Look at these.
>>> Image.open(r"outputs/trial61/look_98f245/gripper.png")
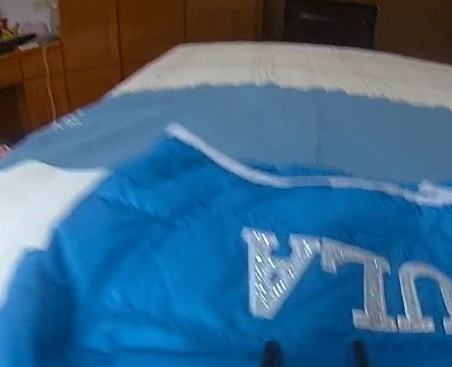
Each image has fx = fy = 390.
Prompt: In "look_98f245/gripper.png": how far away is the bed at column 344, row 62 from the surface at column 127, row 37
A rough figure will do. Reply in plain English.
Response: 147 cm

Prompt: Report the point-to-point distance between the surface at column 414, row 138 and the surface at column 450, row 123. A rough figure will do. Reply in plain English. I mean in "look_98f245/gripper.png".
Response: Straight line: 11 cm.

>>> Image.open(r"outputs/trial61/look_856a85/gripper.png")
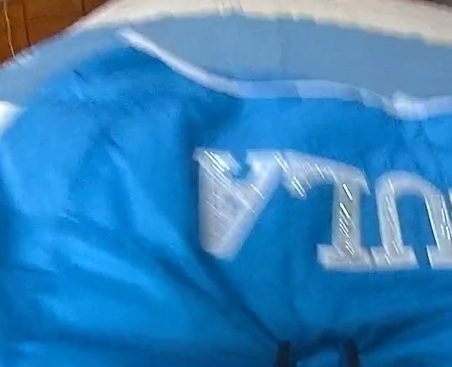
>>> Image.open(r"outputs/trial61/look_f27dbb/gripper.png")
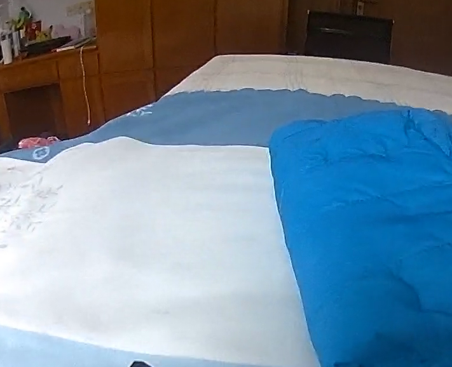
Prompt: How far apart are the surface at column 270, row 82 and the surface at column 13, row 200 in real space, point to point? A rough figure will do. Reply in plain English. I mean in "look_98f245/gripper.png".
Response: approx 45 cm

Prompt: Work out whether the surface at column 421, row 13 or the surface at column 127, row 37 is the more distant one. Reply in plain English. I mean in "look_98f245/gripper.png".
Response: I'd go with the surface at column 421, row 13.

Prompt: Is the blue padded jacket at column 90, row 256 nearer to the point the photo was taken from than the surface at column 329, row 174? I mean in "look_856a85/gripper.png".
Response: Yep

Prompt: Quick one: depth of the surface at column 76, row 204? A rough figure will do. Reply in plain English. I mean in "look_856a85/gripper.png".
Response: The depth is 14 cm.

